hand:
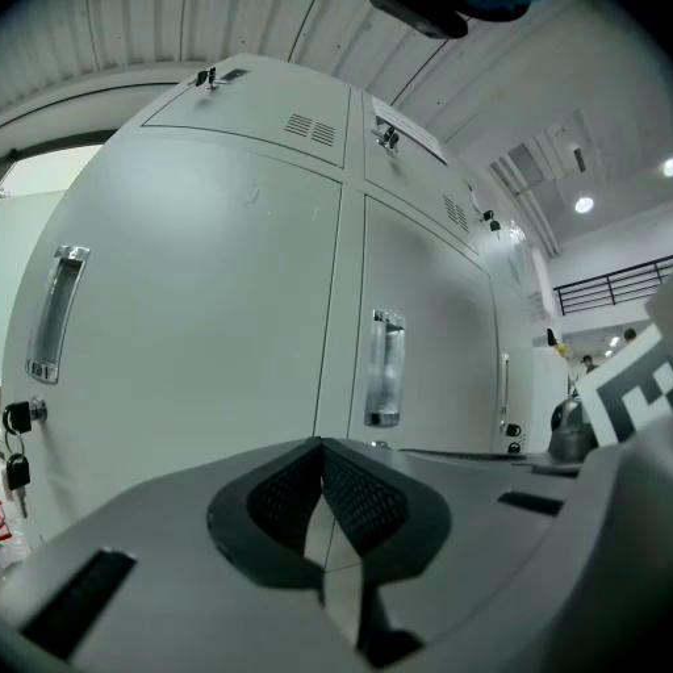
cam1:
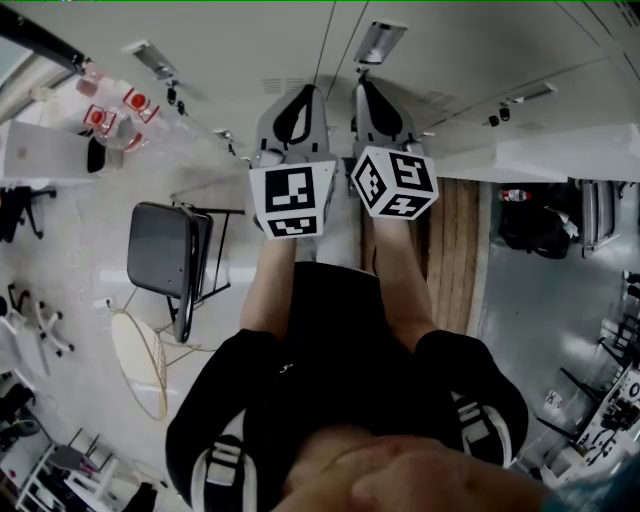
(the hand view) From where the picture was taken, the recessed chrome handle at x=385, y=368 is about 182 mm away.
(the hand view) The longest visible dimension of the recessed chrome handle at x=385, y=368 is 112 mm.
